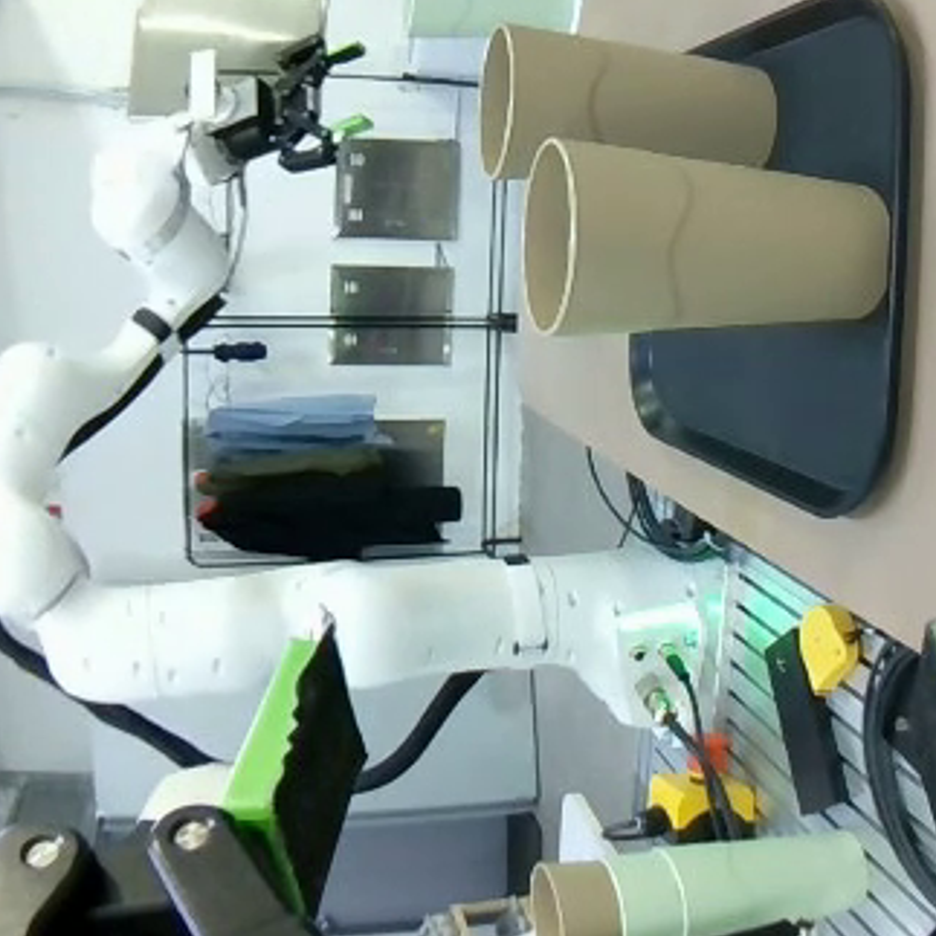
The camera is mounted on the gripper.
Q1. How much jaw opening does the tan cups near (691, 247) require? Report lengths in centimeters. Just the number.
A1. 7.2

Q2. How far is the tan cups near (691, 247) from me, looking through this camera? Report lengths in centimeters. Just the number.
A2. 43.6

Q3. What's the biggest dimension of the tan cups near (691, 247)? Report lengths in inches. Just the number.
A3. 6.7

